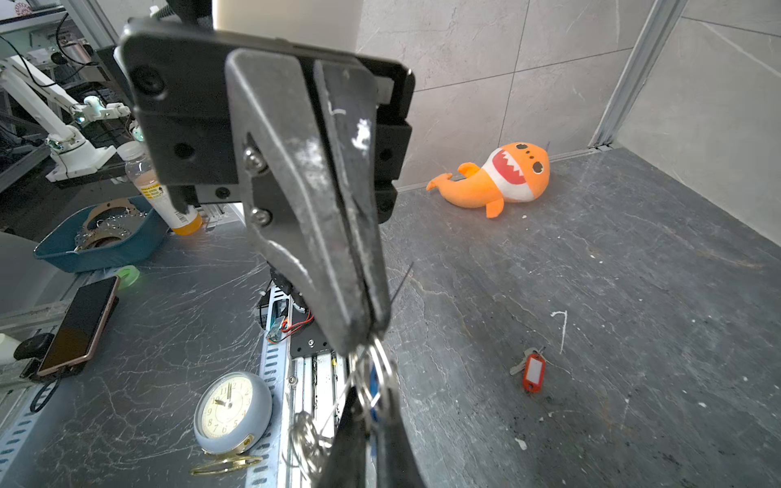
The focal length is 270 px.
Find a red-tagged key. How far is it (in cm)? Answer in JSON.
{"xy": [535, 363], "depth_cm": 36.6}
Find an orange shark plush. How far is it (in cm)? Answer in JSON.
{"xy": [511, 178], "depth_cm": 52.3}
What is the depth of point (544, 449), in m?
0.311
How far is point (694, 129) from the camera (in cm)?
54.6
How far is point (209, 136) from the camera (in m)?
0.095
